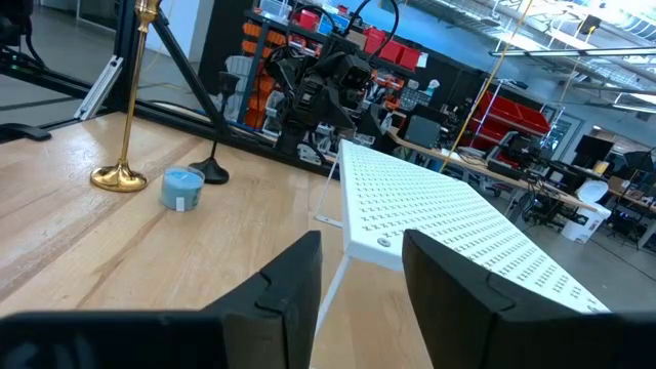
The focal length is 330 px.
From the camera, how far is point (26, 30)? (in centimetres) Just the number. 67.2
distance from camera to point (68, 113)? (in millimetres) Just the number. 595
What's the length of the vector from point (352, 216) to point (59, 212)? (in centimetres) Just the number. 32.4
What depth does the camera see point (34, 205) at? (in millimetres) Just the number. 352
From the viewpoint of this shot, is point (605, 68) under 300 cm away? No
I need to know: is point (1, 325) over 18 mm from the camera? Yes
